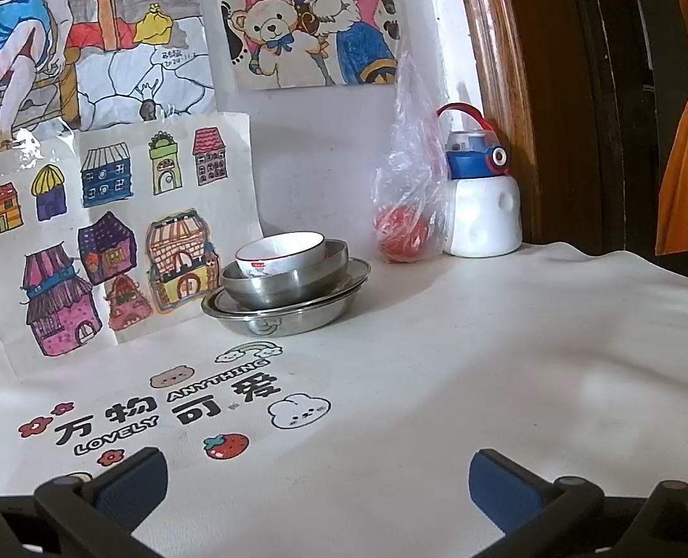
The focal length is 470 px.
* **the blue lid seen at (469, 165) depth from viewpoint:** 543 mm
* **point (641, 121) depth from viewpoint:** 689 mm
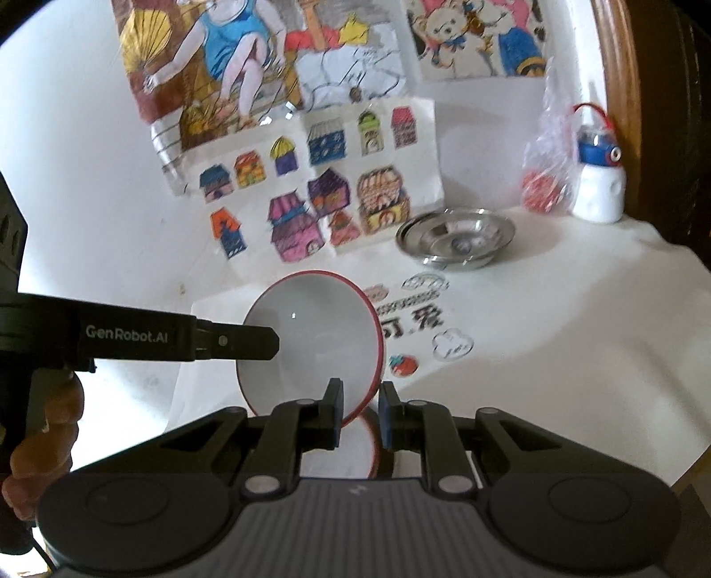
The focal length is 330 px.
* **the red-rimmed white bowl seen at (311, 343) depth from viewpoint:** 179 mm
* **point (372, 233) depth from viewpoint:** 508 mm
